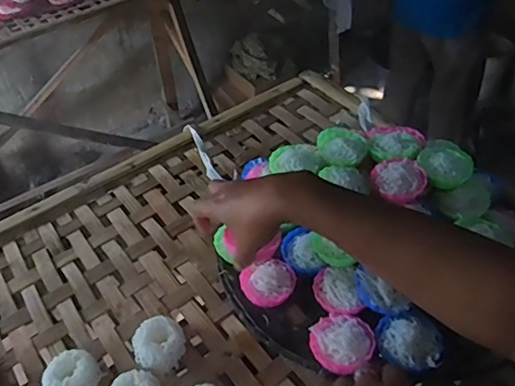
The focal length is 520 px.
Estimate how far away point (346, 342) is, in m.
0.50
